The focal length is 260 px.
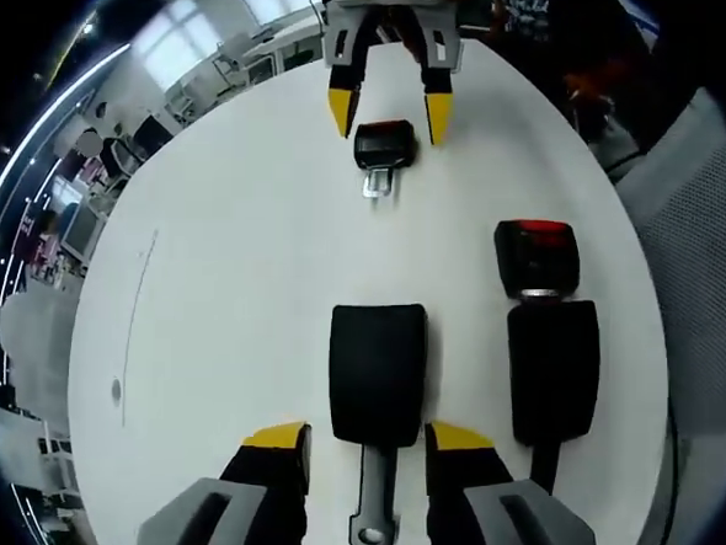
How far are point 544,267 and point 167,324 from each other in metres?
0.317

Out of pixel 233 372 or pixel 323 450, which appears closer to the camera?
pixel 323 450

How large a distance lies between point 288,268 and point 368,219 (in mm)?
69

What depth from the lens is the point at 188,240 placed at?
0.249m

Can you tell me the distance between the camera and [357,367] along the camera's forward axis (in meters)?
0.119

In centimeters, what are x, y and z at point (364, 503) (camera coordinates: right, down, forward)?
(0.1, 13.0, 10.4)

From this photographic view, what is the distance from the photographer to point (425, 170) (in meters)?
0.195

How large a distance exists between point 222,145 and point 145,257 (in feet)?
0.671

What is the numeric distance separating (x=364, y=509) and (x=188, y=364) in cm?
18.4

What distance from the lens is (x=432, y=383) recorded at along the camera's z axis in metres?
0.133

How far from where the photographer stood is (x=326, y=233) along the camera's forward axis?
0.634ft

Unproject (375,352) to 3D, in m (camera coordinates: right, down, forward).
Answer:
(0.006, 0.038, 0.119)

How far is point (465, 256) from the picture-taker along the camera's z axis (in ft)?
0.517

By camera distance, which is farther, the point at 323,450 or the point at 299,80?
the point at 299,80

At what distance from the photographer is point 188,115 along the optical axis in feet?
8.353

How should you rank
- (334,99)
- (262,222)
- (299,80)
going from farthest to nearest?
(299,80)
(262,222)
(334,99)

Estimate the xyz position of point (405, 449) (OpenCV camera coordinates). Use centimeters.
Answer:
(2.4, 9.8, 12.0)

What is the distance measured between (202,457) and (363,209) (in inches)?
9.57

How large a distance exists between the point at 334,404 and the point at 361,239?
4.37 inches

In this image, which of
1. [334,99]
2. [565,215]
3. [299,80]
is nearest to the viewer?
[565,215]

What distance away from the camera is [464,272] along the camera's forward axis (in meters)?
0.154

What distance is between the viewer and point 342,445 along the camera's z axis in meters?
0.130

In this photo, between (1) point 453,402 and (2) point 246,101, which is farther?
(2) point 246,101
